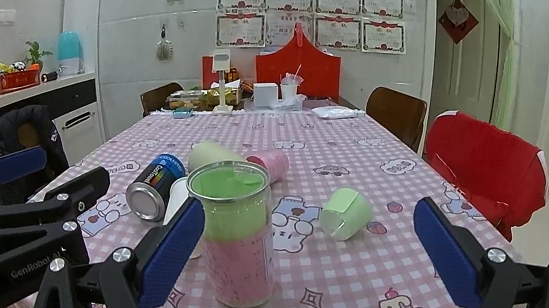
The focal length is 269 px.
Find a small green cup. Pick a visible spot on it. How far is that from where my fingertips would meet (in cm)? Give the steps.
Where the fingertips would meet: pixel (310, 199), depth: about 12.9 cm
Small green cup: pixel (346, 213), depth: about 31.1 cm
Forward = object depth - fingertip depth = 31.1 - 12.9 = 18.2 cm
Right of the fingertips: about 4.6 cm
Down from the fingertips: about 7.0 cm
Total distance = sqrt(forward^2 + right^2 + down^2) = sqrt(18.2^2 + 4.6^2 + 7.0^2) = 20.0 cm
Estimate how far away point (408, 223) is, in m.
0.36
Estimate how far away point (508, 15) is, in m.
1.52
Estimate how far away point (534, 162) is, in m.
0.43
